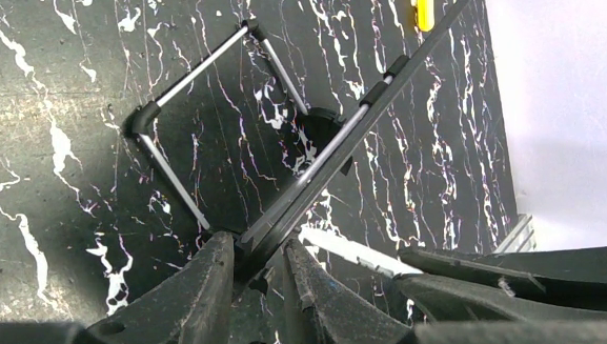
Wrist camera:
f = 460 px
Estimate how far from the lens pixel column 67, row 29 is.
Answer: roughly 11 inches
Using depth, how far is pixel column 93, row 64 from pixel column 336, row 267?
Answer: roughly 12 inches
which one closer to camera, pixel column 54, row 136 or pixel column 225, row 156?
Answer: pixel column 54, row 136
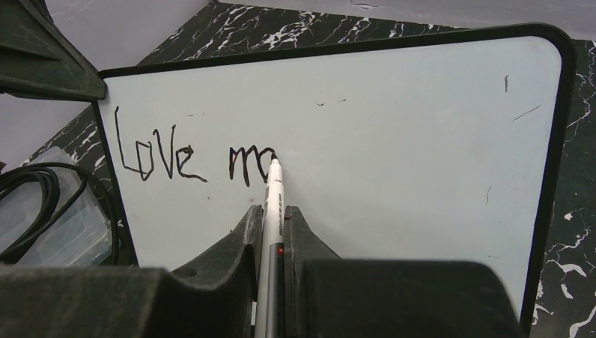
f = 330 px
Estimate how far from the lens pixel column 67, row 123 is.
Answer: roughly 23 inches
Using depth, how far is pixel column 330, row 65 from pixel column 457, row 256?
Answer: roughly 5 inches
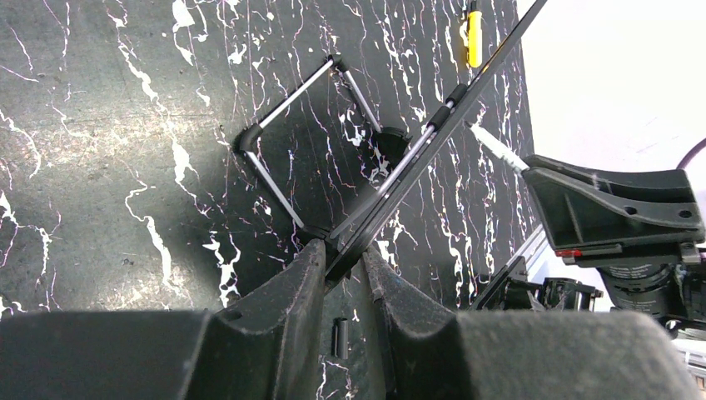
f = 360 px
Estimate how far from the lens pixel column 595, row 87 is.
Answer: roughly 27 inches
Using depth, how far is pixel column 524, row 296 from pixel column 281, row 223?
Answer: roughly 20 inches
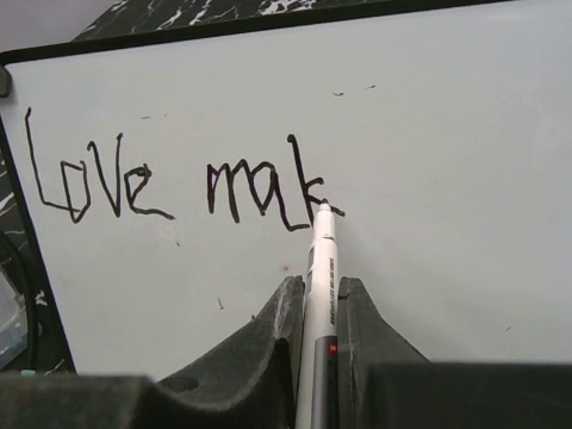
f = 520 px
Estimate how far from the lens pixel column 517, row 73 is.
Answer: roughly 7 inches
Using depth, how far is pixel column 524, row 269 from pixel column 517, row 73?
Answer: roughly 3 inches
